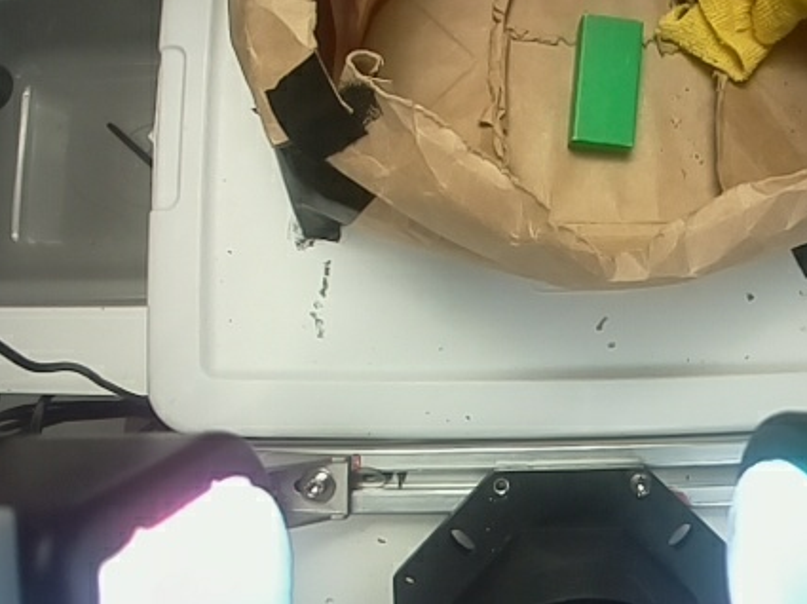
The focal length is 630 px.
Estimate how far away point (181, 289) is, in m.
0.287
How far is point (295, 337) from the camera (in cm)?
28.5
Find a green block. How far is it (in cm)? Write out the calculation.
Pixel: (606, 82)
Opposite edges: (600, 151), (613, 18)
Apparent size = √((613 − 600)² + (151 − 18)²) = 134 px
Actual size ≈ 6.2 cm
Distance = focal length × actual size ÷ apparent size = 630 × 6.2 ÷ 134 = 29.1 cm
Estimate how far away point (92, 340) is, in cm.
30.1
